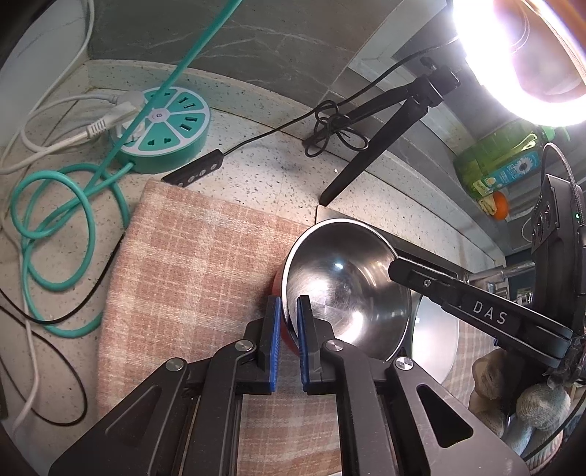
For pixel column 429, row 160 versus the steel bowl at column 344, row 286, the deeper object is pixel column 429, row 160.
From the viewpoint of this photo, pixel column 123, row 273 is 12.8 centimeters away.
